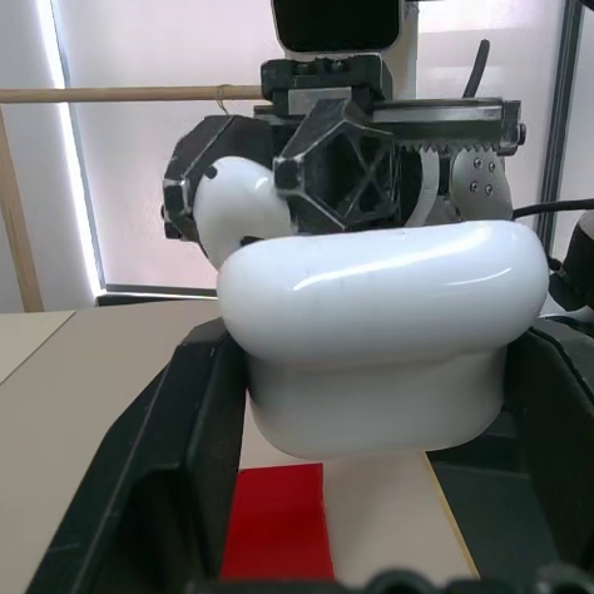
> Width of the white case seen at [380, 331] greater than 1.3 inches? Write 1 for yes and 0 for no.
1
